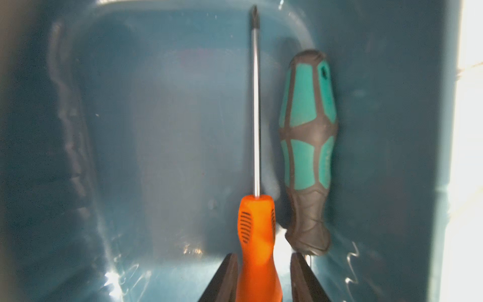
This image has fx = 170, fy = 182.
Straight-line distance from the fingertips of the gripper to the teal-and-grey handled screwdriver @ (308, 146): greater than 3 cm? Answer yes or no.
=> yes
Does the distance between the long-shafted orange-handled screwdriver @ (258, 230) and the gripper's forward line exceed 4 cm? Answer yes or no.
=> no
